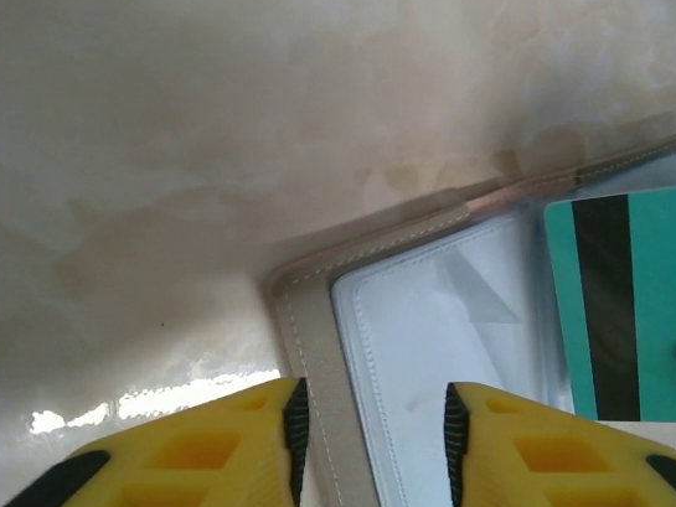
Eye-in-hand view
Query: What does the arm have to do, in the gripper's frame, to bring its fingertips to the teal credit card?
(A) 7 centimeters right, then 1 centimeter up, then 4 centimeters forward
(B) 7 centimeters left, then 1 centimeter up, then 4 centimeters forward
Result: A
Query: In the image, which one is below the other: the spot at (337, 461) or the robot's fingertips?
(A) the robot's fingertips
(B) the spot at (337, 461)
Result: B
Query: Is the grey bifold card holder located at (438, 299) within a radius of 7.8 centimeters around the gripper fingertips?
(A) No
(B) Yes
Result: B
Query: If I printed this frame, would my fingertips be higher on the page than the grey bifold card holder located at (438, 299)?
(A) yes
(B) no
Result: B
